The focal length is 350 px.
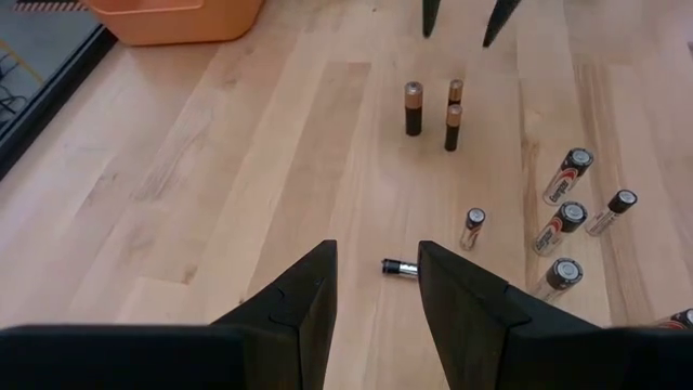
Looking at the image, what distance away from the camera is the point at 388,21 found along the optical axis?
1.288 ft

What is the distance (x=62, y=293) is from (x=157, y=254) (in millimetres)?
79

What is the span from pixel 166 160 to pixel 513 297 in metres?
0.338

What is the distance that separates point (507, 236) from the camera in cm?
24.4

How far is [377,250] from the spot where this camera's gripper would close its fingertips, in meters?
0.145

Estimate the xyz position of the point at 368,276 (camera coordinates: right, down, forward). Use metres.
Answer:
(0.013, 0.054, 0.244)

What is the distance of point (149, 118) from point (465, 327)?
0.389 meters

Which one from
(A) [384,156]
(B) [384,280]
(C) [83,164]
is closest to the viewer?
(B) [384,280]

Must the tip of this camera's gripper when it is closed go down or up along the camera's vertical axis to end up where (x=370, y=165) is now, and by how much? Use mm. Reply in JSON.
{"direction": "up", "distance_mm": 47}

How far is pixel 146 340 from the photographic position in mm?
34

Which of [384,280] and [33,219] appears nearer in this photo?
[384,280]

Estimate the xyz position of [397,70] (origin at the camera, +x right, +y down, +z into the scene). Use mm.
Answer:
(48, -127, 348)

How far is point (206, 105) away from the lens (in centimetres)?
36.4

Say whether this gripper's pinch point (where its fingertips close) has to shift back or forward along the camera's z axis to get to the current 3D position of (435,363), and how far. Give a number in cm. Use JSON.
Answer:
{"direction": "forward", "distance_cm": 10.1}

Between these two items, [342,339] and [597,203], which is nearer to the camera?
[342,339]

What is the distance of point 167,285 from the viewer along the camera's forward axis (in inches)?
10.37

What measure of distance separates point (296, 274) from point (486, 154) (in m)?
0.242

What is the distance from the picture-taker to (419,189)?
274mm

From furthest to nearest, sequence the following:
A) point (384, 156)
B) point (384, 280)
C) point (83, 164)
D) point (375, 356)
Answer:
1. point (83, 164)
2. point (384, 156)
3. point (384, 280)
4. point (375, 356)

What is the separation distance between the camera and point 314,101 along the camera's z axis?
34.3 cm

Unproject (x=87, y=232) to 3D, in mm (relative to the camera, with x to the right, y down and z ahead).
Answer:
(-227, 29, 301)

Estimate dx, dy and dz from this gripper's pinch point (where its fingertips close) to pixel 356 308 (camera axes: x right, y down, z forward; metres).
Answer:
(-0.005, 0.054, 0.125)

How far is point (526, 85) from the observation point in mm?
313

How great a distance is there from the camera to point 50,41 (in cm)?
221.9

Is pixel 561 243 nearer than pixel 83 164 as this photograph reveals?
Yes

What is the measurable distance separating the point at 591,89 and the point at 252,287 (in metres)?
0.324

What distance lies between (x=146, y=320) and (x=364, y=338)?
158 millimetres
